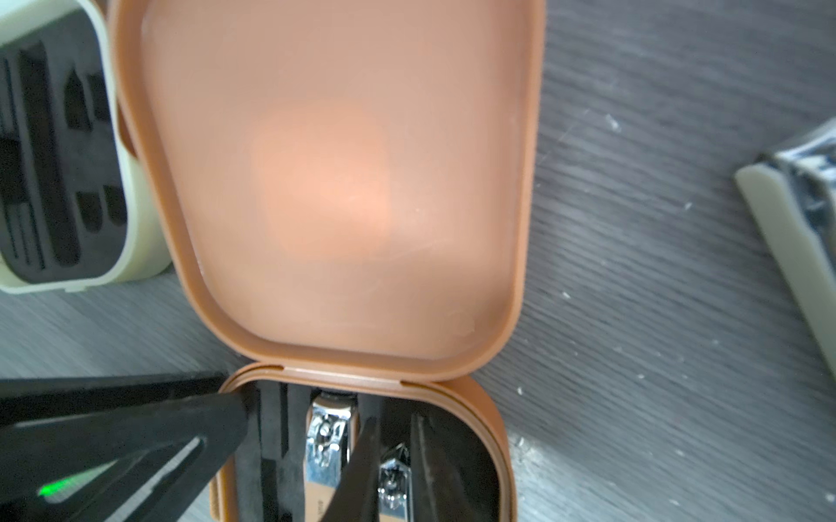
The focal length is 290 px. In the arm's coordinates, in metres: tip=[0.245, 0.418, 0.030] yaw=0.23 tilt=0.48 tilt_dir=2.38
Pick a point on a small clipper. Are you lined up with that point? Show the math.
Small clipper: at (392, 483)
Where the gripper would land: (409, 429)
Offset right in the image ≈ -0.004 m
Offset up in the image ≈ -0.014 m
Image right, in the arm's axes = (cos(yaw), sin(yaw)) = (cos(0.23), sin(0.23)) = (0.974, 0.228)
Image up, in the arm's axes = (-sin(yaw), cos(yaw)) = (-0.228, 0.974)
Move = offset right × image right + offset up × image up = -0.004 × (0.974, 0.228) + (-0.014) × (-0.228, 0.974) = (-0.001, -0.015) m
Target = tip + move = (0.245, 0.418) + (-0.001, -0.015) = (0.244, 0.403) m
Length of the move = √((-0.001)² + (-0.015)²) = 0.015 m
Lined up (within 0.02 m)? 0.015 < 0.02, so yes
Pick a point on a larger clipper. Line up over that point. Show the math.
Larger clipper: at (327, 438)
Where the gripper would land: (409, 429)
Offset right in the image ≈ -0.026 m
Offset up in the image ≈ -0.002 m
Image right, in the arm's axes = (cos(yaw), sin(yaw)) = (cos(0.23), sin(0.23)) = (0.974, 0.228)
Image up, in the arm's axes = (-sin(yaw), cos(yaw)) = (-0.228, 0.974)
Move = offset right × image right + offset up × image up = -0.026 × (0.974, 0.228) + (-0.002) × (-0.228, 0.974) = (-0.025, -0.008) m
Target = tip + move = (0.245, 0.418) + (-0.025, -0.008) = (0.220, 0.410) m
Length of the move = √((-0.025)² + (-0.008)²) = 0.026 m
Lined up to begin with (within 0.02 m)? 0.026 ≥ 0.02, so no
